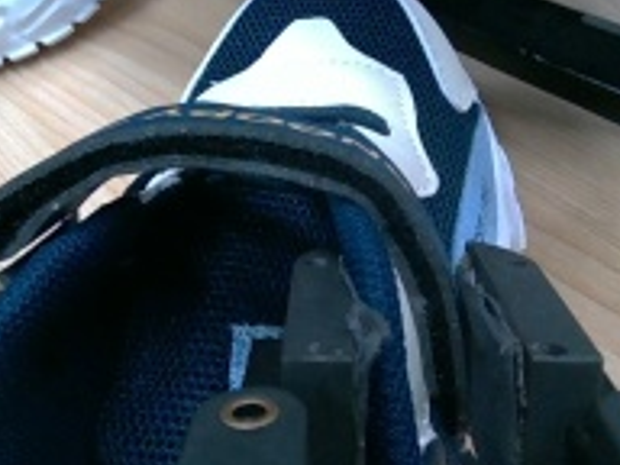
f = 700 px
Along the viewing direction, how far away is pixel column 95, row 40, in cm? 33.8 cm
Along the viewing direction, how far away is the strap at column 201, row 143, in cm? 9.6 cm
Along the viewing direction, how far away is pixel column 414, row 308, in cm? 9.6 cm
